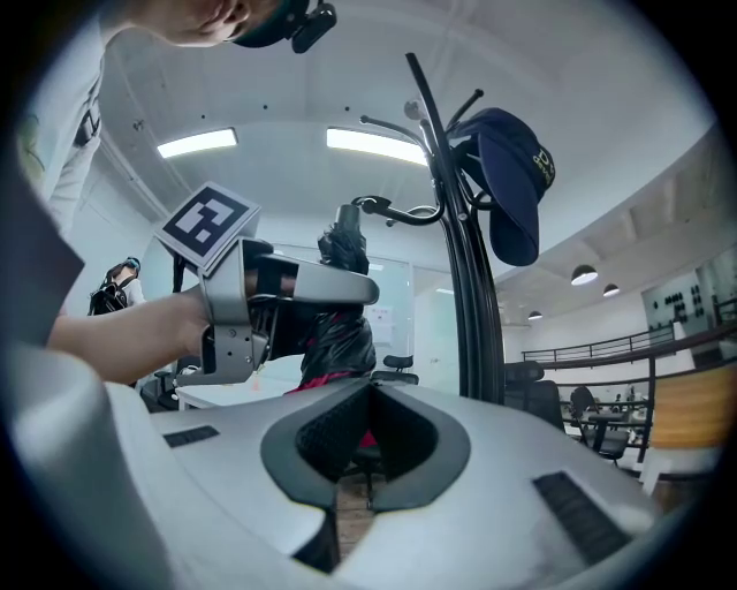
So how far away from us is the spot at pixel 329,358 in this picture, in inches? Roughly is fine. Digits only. 5
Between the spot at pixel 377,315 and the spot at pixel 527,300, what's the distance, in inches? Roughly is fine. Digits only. 169
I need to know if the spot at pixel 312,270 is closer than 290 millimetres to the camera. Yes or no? yes
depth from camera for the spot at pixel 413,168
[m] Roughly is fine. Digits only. 1.80
